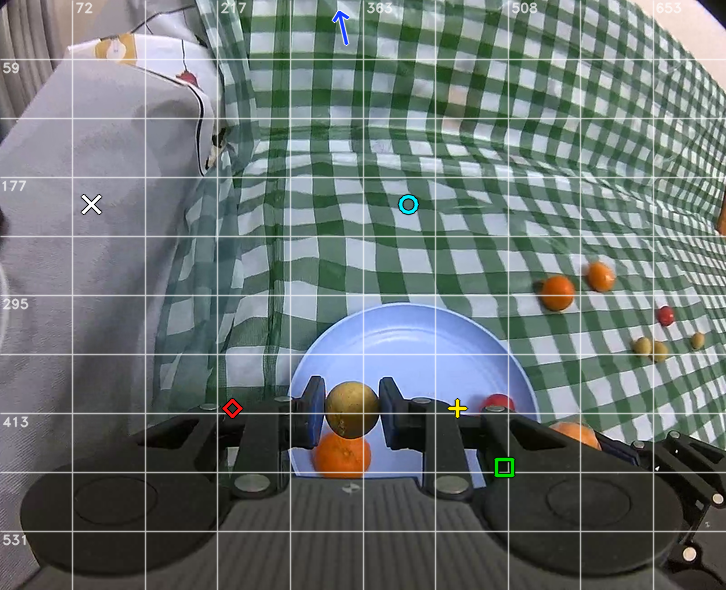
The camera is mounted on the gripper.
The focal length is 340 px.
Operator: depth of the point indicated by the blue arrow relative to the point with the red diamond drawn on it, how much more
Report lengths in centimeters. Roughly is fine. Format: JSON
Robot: {"estimate_cm": 12}
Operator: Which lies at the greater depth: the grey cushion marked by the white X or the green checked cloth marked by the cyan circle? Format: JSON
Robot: {"estimate": "green checked cloth"}
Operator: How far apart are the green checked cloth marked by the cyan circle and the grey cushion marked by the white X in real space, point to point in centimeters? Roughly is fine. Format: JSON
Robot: {"estimate_cm": 33}
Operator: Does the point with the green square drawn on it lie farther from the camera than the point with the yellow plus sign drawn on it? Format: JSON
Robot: {"estimate": false}
